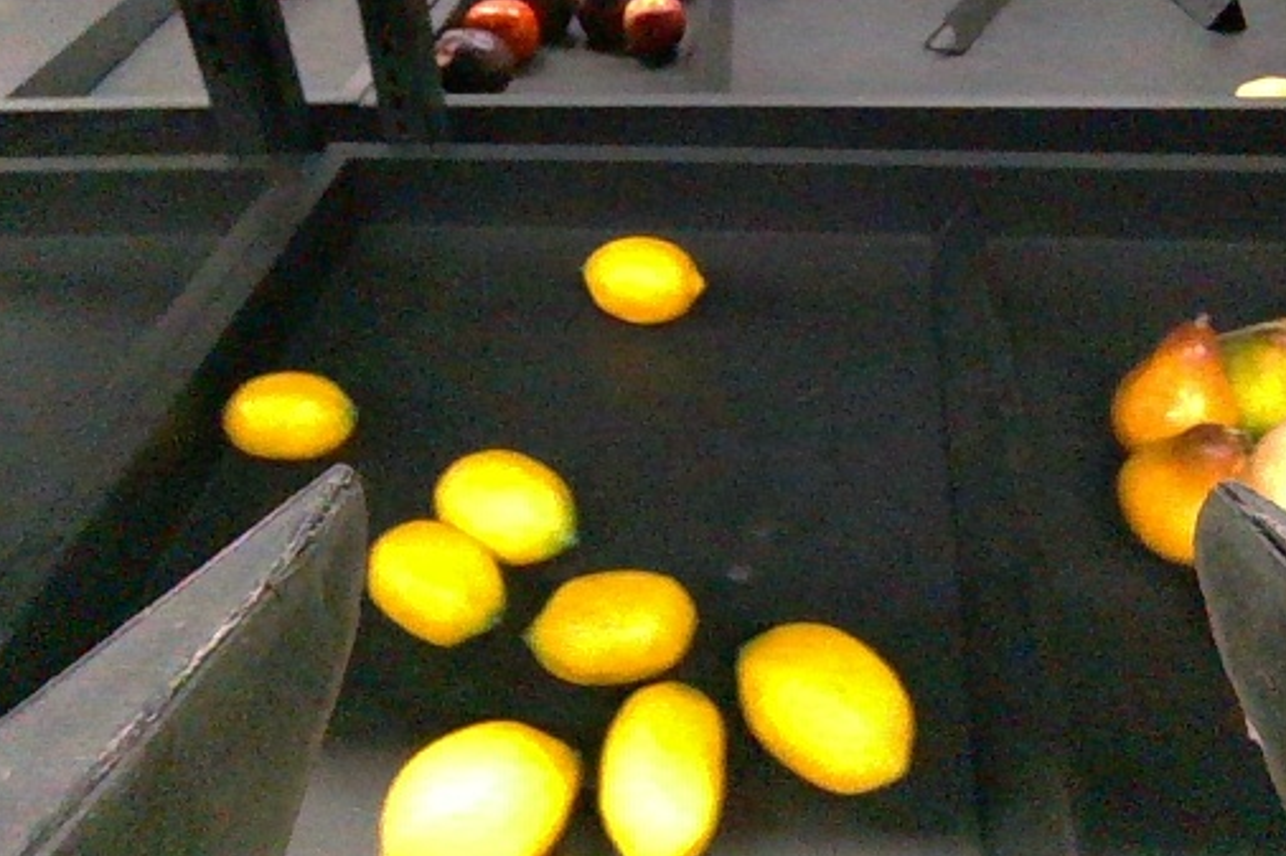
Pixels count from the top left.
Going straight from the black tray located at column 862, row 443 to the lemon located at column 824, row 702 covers 24.0 cm.
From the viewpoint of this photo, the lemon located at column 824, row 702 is 46.2 cm away.
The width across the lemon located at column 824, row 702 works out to 8.8 cm.
